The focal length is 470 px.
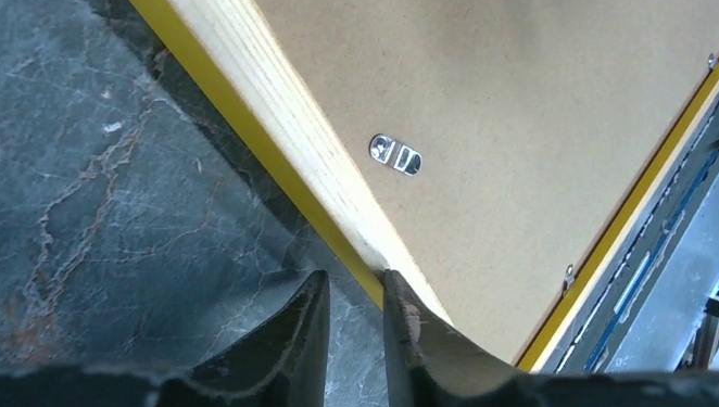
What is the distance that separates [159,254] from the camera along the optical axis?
4.60 inches

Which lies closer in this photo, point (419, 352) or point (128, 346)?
point (419, 352)

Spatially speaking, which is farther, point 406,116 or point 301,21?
point 406,116

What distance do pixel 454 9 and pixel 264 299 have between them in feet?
0.361

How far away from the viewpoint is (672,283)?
547 millimetres

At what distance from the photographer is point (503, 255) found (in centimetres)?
22.2

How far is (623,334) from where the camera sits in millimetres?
459

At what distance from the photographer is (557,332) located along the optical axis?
27.8 centimetres

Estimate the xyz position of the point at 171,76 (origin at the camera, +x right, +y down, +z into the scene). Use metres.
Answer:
(-0.042, -0.029, 0.106)

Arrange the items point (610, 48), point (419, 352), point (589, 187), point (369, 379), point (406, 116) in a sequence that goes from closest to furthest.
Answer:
point (419, 352) → point (406, 116) → point (369, 379) → point (610, 48) → point (589, 187)

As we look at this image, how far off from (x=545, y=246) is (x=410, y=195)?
0.395 ft

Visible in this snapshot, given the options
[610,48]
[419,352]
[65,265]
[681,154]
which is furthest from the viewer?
[681,154]

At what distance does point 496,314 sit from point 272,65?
0.182m

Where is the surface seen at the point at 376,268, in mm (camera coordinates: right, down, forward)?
(5, 20, 144)

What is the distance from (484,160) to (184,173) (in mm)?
120

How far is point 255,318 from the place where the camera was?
14.4cm

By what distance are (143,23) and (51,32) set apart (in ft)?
0.057

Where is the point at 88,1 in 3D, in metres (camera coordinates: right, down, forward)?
(-0.053, -0.039, 0.092)

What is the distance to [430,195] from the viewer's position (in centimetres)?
17.3

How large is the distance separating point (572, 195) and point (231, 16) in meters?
0.216

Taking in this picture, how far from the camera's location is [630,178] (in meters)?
0.307

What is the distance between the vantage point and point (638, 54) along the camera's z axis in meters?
0.257

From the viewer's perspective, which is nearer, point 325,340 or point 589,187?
point 325,340
